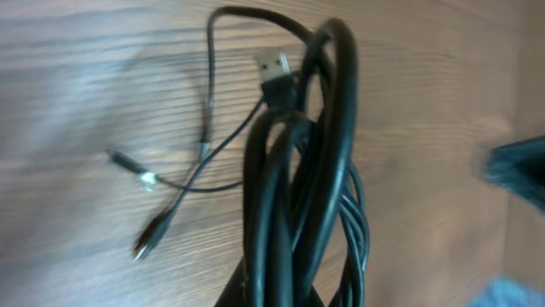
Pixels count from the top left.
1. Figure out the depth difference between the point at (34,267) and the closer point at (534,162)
70 millimetres
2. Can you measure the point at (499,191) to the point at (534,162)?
729 millimetres
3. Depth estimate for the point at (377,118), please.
448 millimetres
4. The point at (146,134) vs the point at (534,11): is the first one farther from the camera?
no
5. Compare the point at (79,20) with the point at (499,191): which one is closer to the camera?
the point at (79,20)
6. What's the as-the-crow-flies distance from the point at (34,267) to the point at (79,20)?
187 millimetres
